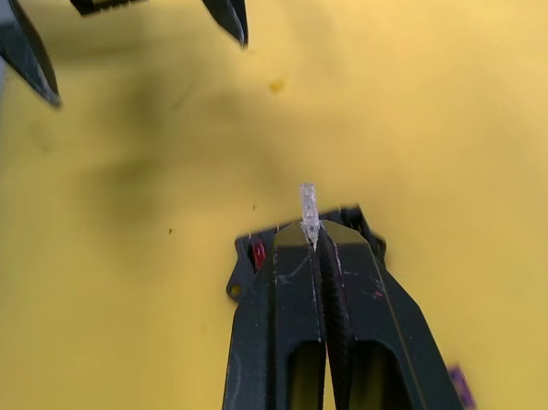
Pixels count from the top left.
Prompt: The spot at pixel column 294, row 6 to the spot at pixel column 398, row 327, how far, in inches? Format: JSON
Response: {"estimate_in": 11.5}

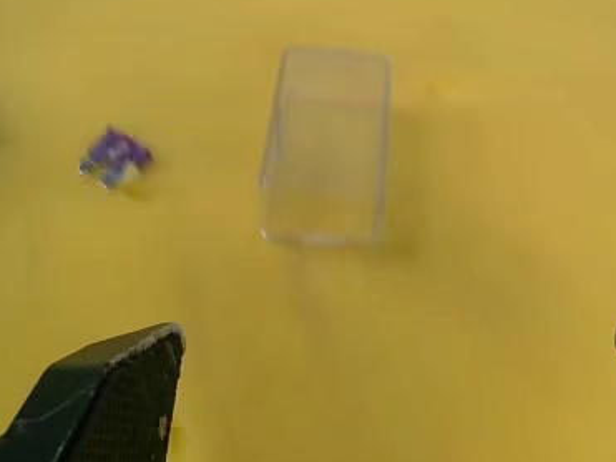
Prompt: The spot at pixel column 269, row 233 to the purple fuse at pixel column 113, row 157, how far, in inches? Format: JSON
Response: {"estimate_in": 2.3}

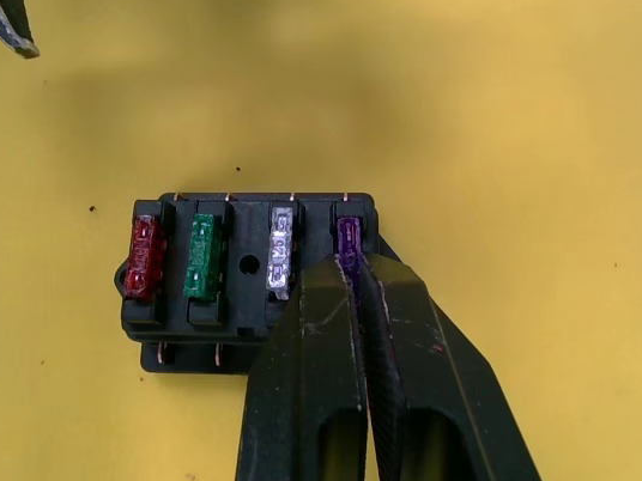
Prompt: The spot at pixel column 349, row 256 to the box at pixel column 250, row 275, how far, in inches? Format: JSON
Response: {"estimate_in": 1.4}

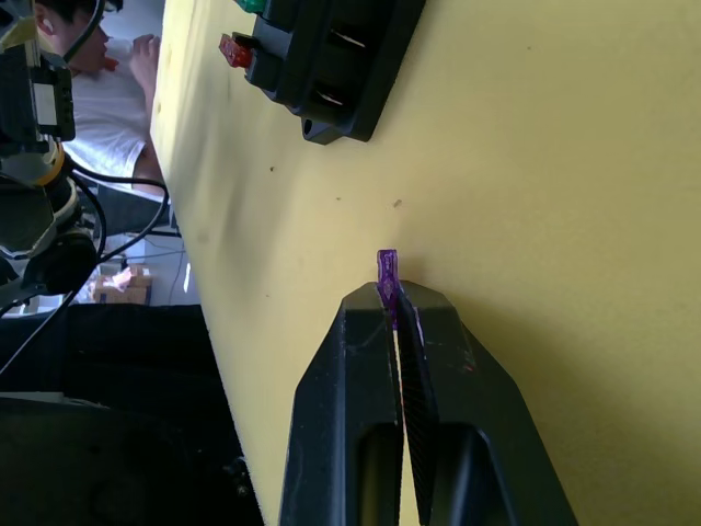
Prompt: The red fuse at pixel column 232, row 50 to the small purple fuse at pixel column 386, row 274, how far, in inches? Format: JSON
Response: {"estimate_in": 3.0}

